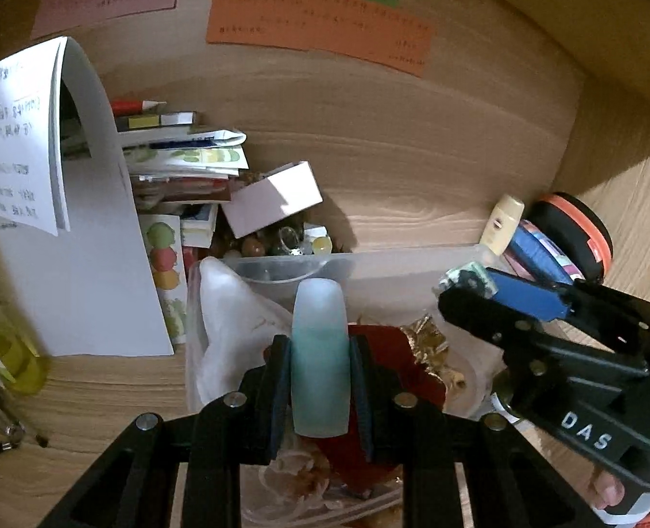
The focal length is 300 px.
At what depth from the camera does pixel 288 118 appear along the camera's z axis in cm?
23.4

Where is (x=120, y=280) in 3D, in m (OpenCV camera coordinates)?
(-0.121, 0.009, 0.146)

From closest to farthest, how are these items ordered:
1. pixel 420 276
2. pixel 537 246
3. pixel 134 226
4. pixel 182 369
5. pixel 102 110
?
pixel 102 110, pixel 134 226, pixel 182 369, pixel 420 276, pixel 537 246

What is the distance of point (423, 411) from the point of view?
0.070 m

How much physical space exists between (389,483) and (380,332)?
2.76 inches

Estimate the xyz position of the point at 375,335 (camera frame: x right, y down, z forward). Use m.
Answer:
(0.024, 0.033, 0.135)

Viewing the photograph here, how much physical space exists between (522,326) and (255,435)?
0.106 metres

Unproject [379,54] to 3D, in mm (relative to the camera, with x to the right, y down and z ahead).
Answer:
(49, -188, 215)

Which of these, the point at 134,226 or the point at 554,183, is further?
the point at 554,183

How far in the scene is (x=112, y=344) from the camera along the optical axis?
172 mm

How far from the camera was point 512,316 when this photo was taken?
0.106 meters

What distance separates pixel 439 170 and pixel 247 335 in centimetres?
28.9

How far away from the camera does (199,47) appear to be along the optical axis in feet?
0.564

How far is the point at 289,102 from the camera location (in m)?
0.225

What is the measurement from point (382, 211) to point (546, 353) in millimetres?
260

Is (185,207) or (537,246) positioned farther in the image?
(537,246)

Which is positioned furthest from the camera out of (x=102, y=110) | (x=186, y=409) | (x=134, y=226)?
(x=186, y=409)

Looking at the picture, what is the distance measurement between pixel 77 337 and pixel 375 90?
1.062ft

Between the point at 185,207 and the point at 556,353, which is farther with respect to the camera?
the point at 185,207

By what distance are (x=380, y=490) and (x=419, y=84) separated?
31.2cm

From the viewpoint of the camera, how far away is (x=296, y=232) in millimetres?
236

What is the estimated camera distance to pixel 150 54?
161 millimetres

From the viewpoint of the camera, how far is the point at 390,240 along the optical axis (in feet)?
1.159
